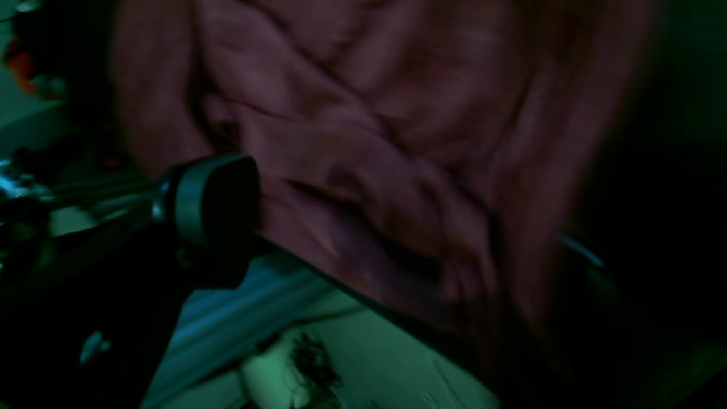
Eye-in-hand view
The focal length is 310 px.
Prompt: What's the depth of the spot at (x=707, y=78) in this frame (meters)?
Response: Somewhere near 0.059m.

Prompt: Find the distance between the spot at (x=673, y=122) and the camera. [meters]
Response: Close to 0.064m.

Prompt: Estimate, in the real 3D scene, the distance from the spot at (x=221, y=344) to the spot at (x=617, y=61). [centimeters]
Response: That's roughly 34.5cm.

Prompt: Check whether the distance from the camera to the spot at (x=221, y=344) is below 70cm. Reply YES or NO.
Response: YES

